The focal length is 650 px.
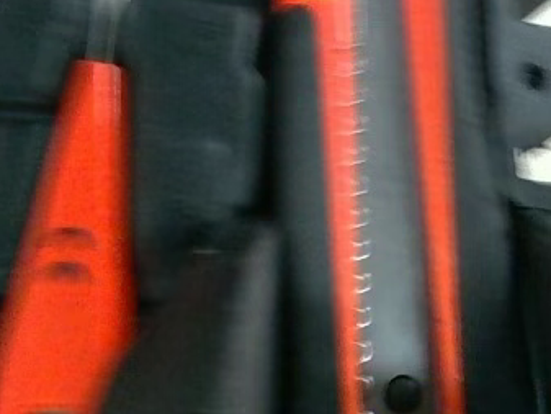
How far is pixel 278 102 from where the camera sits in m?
0.100

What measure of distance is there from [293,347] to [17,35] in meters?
0.060

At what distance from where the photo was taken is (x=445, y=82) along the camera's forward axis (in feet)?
0.325

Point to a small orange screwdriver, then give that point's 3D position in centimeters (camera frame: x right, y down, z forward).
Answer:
(56, 341), at (-2.7, 1.7, 8.3)

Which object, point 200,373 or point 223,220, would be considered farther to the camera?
point 223,220

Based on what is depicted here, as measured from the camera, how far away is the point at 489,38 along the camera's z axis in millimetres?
99

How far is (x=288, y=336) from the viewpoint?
0.091m

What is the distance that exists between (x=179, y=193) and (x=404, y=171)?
0.109ft

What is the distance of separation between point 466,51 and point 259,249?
47 millimetres

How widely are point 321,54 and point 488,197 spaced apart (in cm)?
3.4

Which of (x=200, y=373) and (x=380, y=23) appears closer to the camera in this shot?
(x=200, y=373)

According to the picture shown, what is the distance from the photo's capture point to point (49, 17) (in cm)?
9.8

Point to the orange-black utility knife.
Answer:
(393, 213)

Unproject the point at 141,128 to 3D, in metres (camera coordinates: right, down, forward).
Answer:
(-0.019, -0.011, 0.095)

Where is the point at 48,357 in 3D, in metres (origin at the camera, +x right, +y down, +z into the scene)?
(-0.028, 0.018, 0.082)

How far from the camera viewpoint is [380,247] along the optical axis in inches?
3.68

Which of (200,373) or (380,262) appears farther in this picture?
(380,262)

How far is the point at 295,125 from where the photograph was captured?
0.098 m

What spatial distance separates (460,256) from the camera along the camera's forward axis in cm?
9.3
